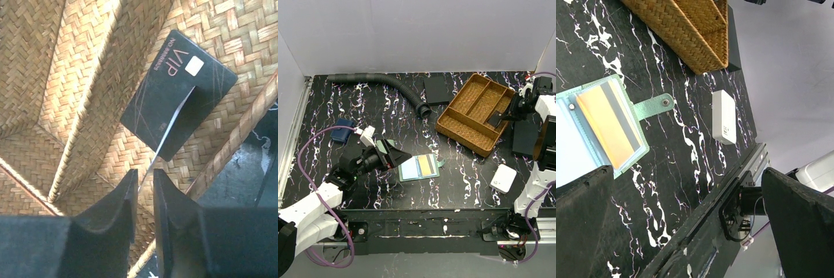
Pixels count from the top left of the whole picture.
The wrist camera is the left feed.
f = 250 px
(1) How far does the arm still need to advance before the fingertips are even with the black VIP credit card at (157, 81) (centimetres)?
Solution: 7
